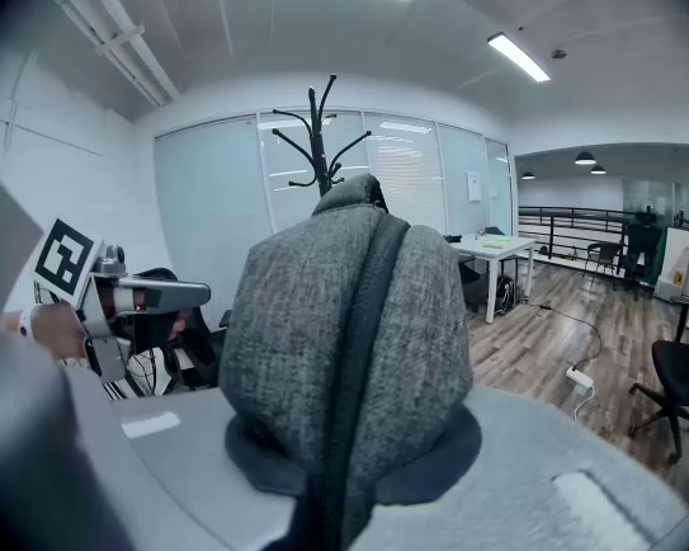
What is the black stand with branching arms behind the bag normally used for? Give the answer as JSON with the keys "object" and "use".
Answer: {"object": "coat rack", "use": "hanging coats, hats and bags"}
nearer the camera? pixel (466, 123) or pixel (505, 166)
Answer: Pixel (466, 123).
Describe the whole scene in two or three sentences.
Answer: A grey fabric bag with a dark zip strip stands upright close to the camera on a grey surface. Behind it is an office-like room with frosted glass panels, a black coat stand, a white table and a wood-look floor. On the left, a hand is near a gripper-like device carrying a black-and-white square marker.
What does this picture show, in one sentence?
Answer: It shows a grey fabric bag up close in an office-like room, with a gripper-like device to its left and furniture in the background.
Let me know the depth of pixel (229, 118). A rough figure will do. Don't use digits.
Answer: One hundred thirty-one centimetres.
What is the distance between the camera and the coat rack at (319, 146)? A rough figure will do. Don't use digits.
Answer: Sixty-one centimetres.
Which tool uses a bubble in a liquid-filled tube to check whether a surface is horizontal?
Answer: A spirit level uses a bubble in a liquid-filled tube to do this.
